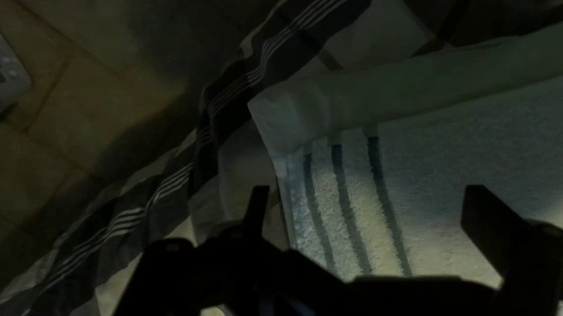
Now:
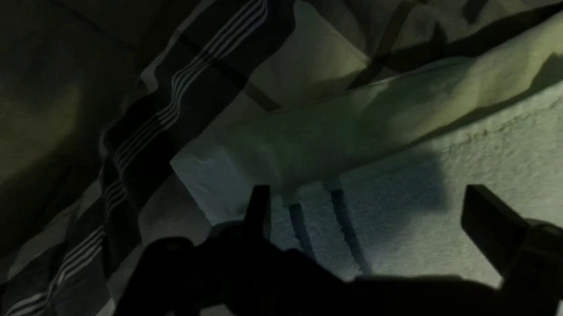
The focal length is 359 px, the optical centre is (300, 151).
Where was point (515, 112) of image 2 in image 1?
[554, 85]
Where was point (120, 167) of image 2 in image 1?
[212, 112]
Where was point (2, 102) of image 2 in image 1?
[135, 63]
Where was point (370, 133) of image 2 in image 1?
[413, 93]
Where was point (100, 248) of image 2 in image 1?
[187, 178]
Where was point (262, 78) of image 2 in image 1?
[334, 45]
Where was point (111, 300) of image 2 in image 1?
[190, 217]
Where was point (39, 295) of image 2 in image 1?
[139, 209]
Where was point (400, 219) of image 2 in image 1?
[425, 168]
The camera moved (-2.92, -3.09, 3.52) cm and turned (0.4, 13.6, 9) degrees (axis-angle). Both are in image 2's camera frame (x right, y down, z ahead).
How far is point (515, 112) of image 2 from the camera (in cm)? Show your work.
In image 1: (554, 85)
Lens distortion: small
Without the rotation = (554, 85) rotated by (-0.4, -13.6, -9) degrees = (432, 67)
Shift in x = 432 - 515 = -83 px
Pixels from centre = 432 - 300 = 132 px
Depth = (focal length * move right - pixels from centre * move ahead) / shift = (359 * (-2.92) - 132 * 3.52) / (-83) = (-1048.28 - 464.64) / (-83) = -1512.92 / (-83) = 18.2 cm
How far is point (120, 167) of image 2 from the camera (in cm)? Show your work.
In image 1: (212, 112)
Lens distortion: small
Without the rotation = (212, 112) rotated by (-0.4, -13.6, -9) degrees = (109, 134)
Shift in y = 134 - 167 = -33 px
Pixels from centre = 134 - 151 = -17 px
Depth = (focal length * move down - pixels from centre * move ahead) / shift = (359 * (-3.09) - (-17) * 3.52) / (-33) = (-1109.31 - (-59.84)) / (-33) = -1049.47 / (-33) = 31.8 cm
